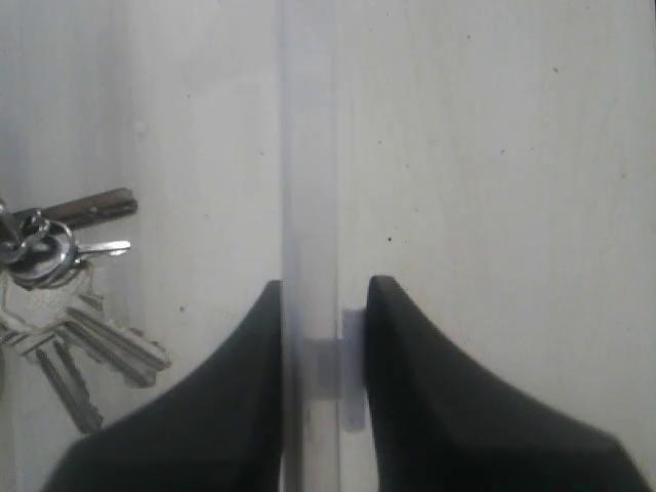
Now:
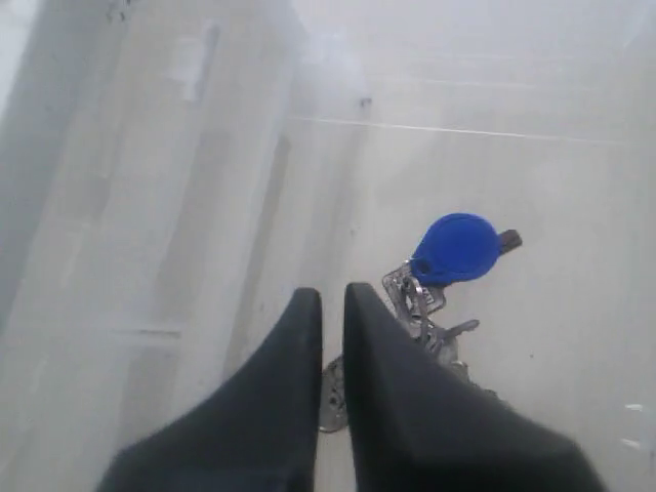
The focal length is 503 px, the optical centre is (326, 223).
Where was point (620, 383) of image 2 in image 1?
[480, 242]
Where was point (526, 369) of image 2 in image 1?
[374, 252]
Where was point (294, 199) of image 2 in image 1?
[44, 102]
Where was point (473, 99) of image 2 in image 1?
out of view
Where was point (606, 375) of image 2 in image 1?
[463, 236]
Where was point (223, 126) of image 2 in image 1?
out of view
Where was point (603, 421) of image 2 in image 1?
[467, 290]
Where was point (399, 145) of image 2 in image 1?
out of view
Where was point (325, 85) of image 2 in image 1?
out of view
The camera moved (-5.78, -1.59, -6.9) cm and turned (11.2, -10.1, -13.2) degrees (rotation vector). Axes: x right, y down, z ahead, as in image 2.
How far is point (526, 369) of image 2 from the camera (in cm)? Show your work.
In image 1: (374, 252)
Lens distortion: small
Without the rotation = (374, 252) rotated by (-11.2, 10.1, 13.2) degrees = (448, 377)
Parallax in x = 448 - 526 = -78 px
Pixels from centre = 448 - 326 = 122 px
Depth = (focal length · move right - pixels from centre · move ahead) / parallax = (503 · (-5.78) - 122 · (-6.9)) / (-78) = (-2907.34 - (-841.8)) / (-78) = -2065.54 / (-78) = 26.5 cm
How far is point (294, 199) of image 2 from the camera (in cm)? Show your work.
In image 1: (44, 102)
Lens distortion: small
Without the rotation = (44, 102) rotated by (-11.2, 10.1, 13.2) degrees = (178, 162)
Parallax in x = 178 - 294 = -116 px
Pixels from centre = 178 - 326 = -148 px
Depth = (focal length · move right - pixels from centre · move ahead) / parallax = (503 · (-5.78) - (-148) · (-6.9)) / (-116) = (-2907.34 - 1021.2) / (-116) = -3928.54 / (-116) = 33.9 cm
